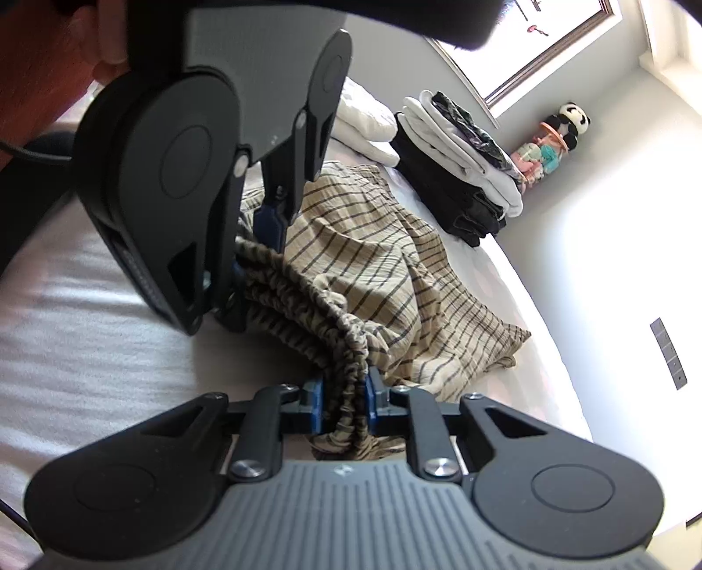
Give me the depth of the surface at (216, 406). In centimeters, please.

8.3 cm

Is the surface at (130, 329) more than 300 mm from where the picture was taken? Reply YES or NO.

NO

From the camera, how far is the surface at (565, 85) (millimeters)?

1448 mm

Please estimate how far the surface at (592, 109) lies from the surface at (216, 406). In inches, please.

105.9 in

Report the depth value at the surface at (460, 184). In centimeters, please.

58.5 cm

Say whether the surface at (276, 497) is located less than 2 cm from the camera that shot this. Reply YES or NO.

NO

